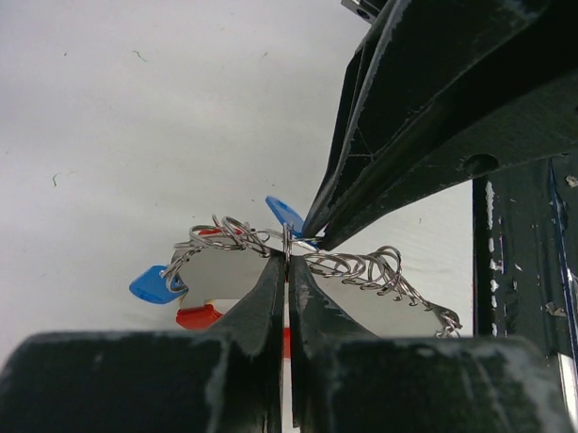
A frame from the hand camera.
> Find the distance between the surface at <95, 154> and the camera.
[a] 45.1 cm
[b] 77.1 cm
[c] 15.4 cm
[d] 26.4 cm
d
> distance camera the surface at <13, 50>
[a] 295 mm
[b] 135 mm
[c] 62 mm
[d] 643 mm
a
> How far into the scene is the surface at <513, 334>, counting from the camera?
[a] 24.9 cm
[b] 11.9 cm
a
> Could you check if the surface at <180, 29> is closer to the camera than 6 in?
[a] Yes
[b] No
b
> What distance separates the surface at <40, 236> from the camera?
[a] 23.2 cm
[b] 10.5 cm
a
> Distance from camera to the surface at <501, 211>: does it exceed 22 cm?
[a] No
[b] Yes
b
